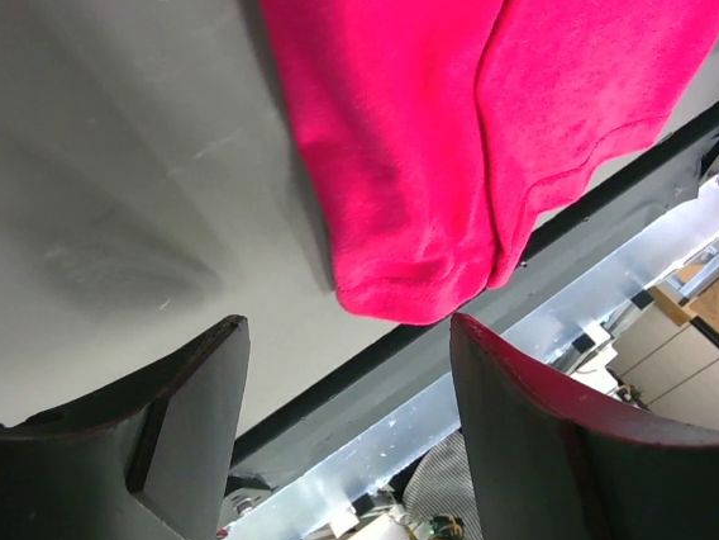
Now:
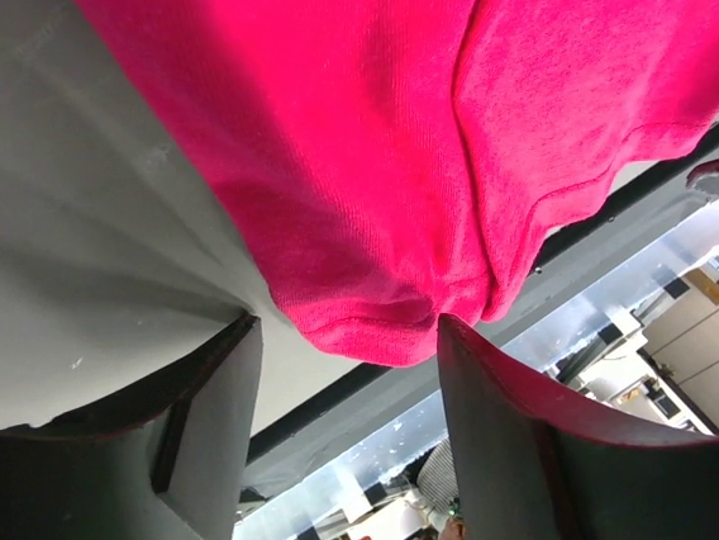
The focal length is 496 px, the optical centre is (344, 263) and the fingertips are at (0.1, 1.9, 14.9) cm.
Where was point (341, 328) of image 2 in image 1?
[373, 288]
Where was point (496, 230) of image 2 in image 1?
[502, 203]
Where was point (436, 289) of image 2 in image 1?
[453, 253]
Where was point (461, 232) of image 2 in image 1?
[475, 202]
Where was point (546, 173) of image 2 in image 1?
[538, 161]
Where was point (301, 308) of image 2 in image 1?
[353, 257]
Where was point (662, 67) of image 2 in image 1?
[629, 74]
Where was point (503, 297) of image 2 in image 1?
[507, 262]
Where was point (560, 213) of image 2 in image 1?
[548, 199]
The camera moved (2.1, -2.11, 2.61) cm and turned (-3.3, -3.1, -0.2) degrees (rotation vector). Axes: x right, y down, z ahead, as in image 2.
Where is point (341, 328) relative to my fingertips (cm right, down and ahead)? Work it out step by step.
Match in image 1: (373, 288)
Lens distortion: small
Without the rotation = (373, 288) rotated by (3.3, 3.1, 0.2) degrees = (400, 260)
Parallax in y = 260 − 328 = -68 px
Pixels from centre = 260 − 263 = -3 px
Depth = (focal length × move down − pixels from centre × move ahead) ÷ parallax = (496 × (-2.11) − (-3) × 2.61) ÷ (-68) = (-1046.56 − (-7.83)) ÷ (-68) = -1038.73 ÷ (-68) = 15.3 cm
Right of the camera = (x − centre x) × depth ÷ focal length = (341 − 344) × 15.3 ÷ 496 = -0.1 cm
Down from the camera = (y − centre y) × depth ÷ focal length = (328 − 263) × 15.3 ÷ 496 = 2.0 cm
From the fingertips = (right, down, depth) − fingertips = (-0.1, 2.0, 15.3) − (0.1, 1.9, 14.9) = (-0.2, 0.1, 0.4) cm
Between the fingers? yes
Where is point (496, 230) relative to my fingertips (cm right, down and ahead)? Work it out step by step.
Match in image 1: (502, 203)
Lens distortion: small
Without the rotation = (502, 203) rotated by (3.3, 3.1, 0.2) degrees = (534, 173)
Parallax in y = 173 − 230 = -57 px
Pixels from centre = 173 − 263 = -90 px
Depth = (focal length × move down − pixels from centre × move ahead) ÷ parallax = (496 × (-2.11) − (-90) × 2.61) ÷ (-57) = (-1046.56 − (-234.9)) ÷ (-57) = -811.66 ÷ (-57) = 14.2 cm
Right of the camera = (x − centre x) × depth ÷ focal length = (496 − 344) × 14.2 ÷ 496 = 4.4 cm
Down from the camera = (y − centre y) × depth ÷ focal length = (230 − 263) × 14.2 ÷ 496 = -0.9 cm
From the fingertips = (right, down, depth) − fingertips = (4.4, -0.9, 14.2) − (0.1, 1.9, 14.9) = (4.3, -2.8, -0.7) cm
Between the fingers? no
